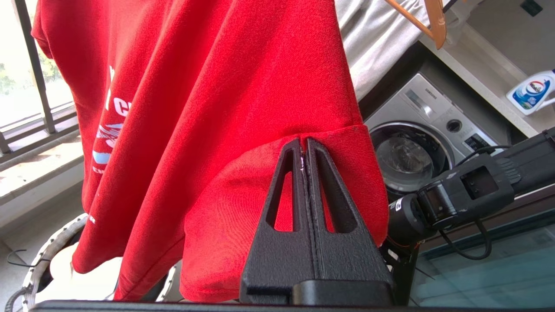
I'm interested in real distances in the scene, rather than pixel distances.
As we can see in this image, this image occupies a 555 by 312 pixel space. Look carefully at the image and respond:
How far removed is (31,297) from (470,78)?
186.0 cm

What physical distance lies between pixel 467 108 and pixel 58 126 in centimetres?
173.5

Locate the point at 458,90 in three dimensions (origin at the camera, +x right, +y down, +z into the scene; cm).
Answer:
(88.6, -34.0, 137.8)

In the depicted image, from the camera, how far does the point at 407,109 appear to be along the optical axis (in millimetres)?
1422

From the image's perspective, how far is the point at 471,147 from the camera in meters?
1.350

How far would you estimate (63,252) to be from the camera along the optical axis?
0.838 metres

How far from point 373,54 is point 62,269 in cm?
105.0

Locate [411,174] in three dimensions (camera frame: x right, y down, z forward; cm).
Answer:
(79.9, 9.0, 168.9)

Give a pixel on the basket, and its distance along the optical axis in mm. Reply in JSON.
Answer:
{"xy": [44, 255], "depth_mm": 815}

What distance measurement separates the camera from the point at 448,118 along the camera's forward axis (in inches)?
52.85

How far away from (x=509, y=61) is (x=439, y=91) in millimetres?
724

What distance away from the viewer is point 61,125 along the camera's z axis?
3.396ft

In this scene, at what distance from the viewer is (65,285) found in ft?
2.580

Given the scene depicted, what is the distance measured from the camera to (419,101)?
4.491 ft

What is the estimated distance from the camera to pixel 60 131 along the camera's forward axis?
1.027 metres
